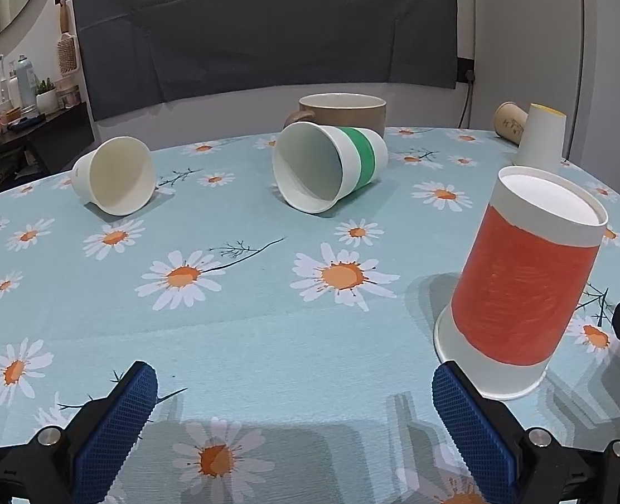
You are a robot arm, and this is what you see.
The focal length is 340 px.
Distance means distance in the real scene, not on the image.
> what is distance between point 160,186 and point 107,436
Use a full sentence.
The segment joining point 160,186 and point 107,436 has a length of 32 centimetres.
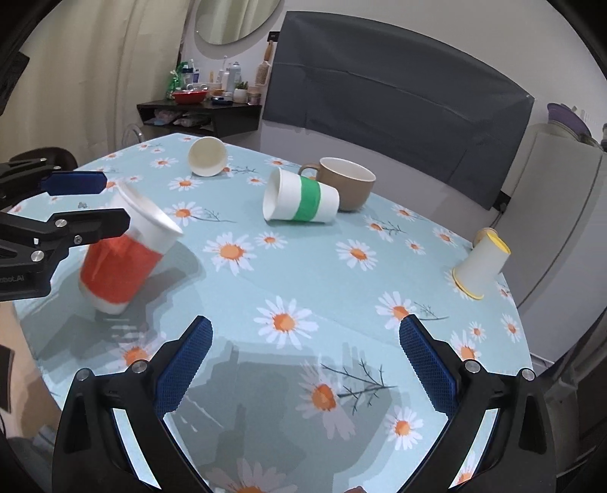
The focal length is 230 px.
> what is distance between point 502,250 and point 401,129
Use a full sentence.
The segment joining point 502,250 and point 401,129 has a length of 74 centimetres.
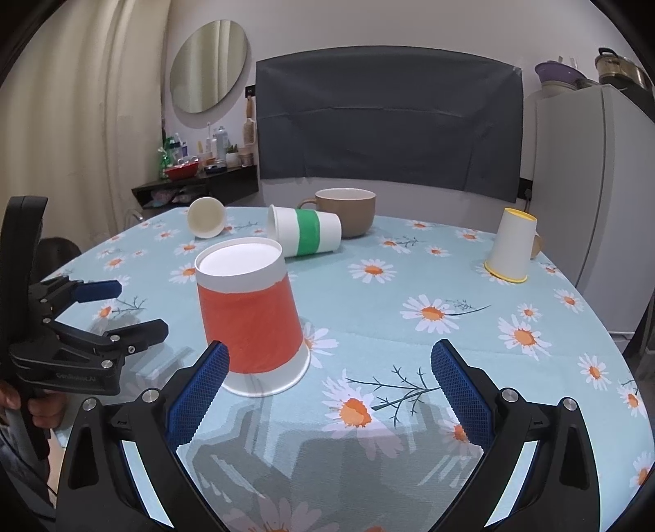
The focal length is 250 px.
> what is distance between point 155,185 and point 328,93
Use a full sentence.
The segment joining point 155,185 and point 328,93 has a length of 90 centimetres.
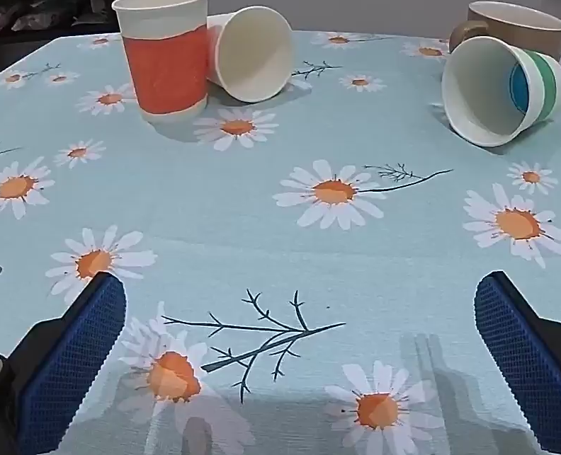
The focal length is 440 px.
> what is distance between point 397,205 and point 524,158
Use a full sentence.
The segment joining point 397,205 and point 524,158 has a length of 11 centimetres.
